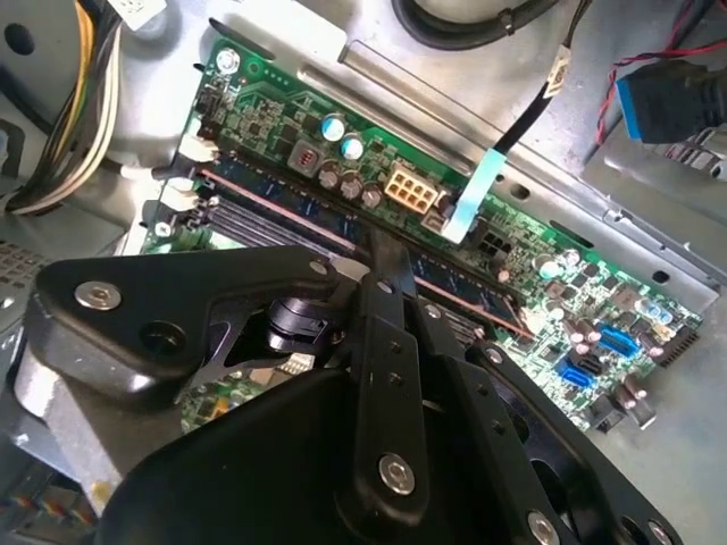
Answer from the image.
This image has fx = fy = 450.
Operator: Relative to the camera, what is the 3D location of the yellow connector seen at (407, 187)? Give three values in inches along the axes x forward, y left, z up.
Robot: (6.6, -0.7, 1.2)
